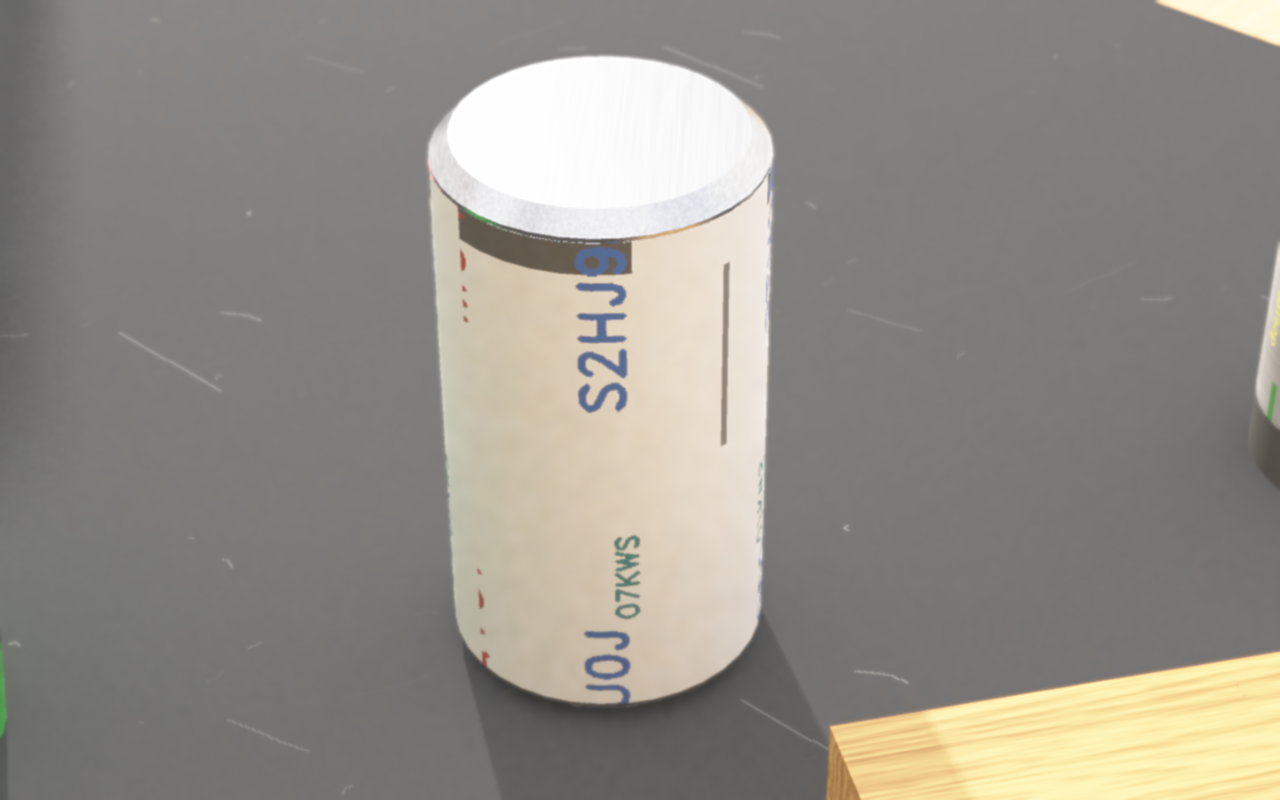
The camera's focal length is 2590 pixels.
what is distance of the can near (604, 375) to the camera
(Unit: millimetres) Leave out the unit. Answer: 486
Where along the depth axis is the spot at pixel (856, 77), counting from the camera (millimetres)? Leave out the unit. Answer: 764
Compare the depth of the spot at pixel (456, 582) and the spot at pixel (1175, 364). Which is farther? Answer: spot at pixel (1175, 364)
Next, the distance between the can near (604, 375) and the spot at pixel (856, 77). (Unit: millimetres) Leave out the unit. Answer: 301
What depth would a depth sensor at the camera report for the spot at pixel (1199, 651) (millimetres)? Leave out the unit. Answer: 554
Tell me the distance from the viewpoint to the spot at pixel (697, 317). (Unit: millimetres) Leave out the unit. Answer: 485
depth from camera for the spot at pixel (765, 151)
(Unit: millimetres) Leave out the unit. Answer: 492
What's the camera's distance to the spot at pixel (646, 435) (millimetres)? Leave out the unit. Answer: 496
